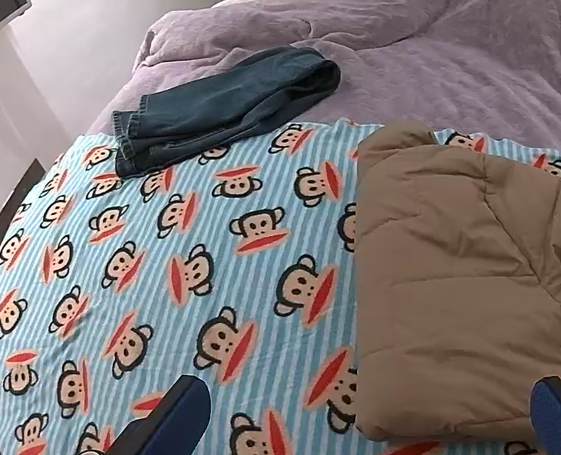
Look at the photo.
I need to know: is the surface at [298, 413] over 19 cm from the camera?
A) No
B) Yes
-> B
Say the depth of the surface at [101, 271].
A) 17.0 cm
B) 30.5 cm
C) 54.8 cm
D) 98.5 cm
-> C
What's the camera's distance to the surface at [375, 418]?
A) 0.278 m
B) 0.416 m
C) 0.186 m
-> A
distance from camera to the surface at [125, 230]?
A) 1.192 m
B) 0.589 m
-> B
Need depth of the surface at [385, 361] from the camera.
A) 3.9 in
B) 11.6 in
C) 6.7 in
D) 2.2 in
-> B
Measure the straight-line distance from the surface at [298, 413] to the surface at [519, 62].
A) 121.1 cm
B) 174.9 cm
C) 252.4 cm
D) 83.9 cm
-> D
